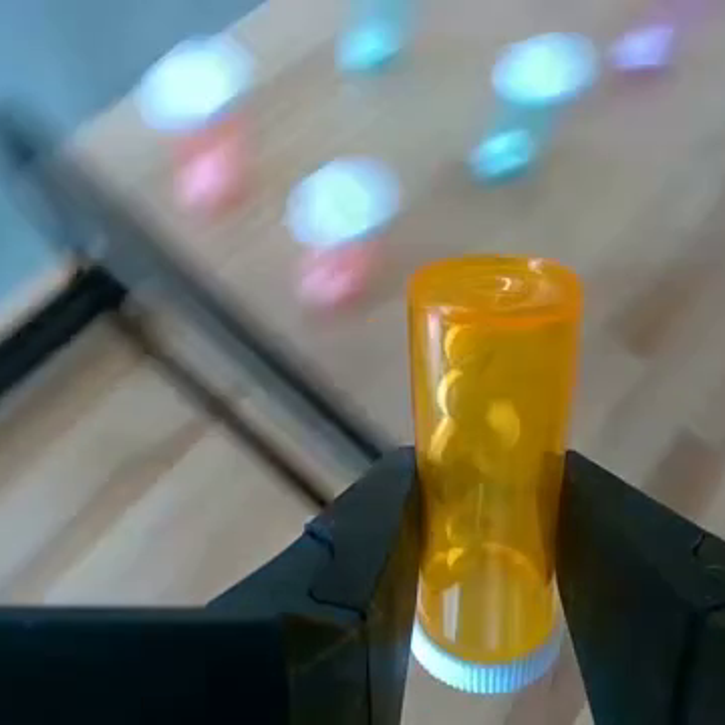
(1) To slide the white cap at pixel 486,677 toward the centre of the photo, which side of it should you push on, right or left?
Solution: right
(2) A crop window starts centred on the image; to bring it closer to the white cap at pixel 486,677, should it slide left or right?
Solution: right
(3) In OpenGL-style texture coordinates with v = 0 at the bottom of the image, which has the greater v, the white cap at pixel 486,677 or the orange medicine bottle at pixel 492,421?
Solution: the orange medicine bottle
